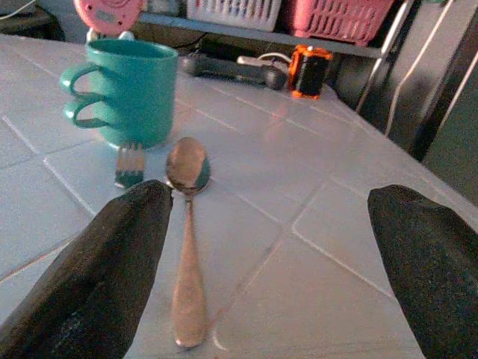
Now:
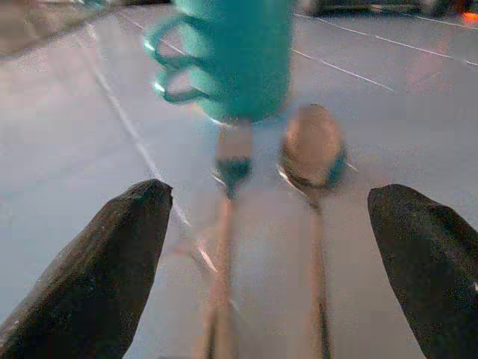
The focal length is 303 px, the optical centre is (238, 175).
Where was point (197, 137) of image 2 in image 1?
[96, 156]
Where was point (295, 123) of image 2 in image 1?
[176, 148]
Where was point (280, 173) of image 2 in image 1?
[165, 182]
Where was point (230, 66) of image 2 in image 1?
[129, 104]
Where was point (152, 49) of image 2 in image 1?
[68, 85]
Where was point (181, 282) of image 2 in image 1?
hidden
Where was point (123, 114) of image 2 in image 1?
[19, 134]
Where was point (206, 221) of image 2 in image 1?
hidden
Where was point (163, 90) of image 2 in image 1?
[71, 116]
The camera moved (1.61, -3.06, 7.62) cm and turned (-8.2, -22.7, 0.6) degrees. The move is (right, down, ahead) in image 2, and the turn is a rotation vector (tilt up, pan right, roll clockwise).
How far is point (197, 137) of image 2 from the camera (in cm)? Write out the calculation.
In image 1: (96, 156)
Lens distortion: small
Without the rotation = (96, 156) rotated by (8.2, 22.7, -0.6) degrees = (224, 116)
Parallax in x = 224 − 197 = 27 px
Pixels from centre = 224 − 238 = -14 px
Depth = (focal length × move right − pixels from centre × move ahead) ÷ parallax = (303 × 1.61 − (-14) × 7.62) ÷ 27 = (487.83 − (-106.68)) ÷ 27 = 594.51 ÷ 27 = 22.0 cm
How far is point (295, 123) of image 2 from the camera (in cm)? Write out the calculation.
In image 1: (176, 148)
Lens distortion: small
Without the rotation = (176, 148) rotated by (8.2, 22.7, -0.6) degrees = (297, 103)
Parallax in y = 103 − 123 = -20 px
Pixels from centre = 103 − 175 = -72 px
Depth = (focal length × move down − pixels from centre × move ahead) ÷ parallax = (303 × (-3.06) − (-72) × 7.62) ÷ (-20) = (-927.18 − (-548.64)) ÷ (-20) = -378.54 ÷ (-20) = 18.9 cm
